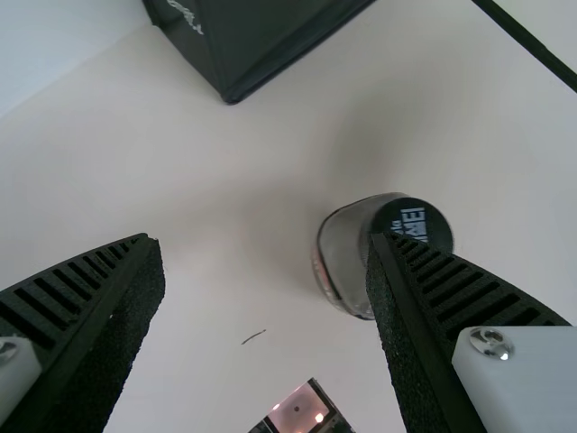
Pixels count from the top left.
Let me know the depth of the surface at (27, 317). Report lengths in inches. 3.0 inches
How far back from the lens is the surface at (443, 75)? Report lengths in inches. 14.0 inches
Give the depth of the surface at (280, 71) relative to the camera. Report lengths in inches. 13.9 inches
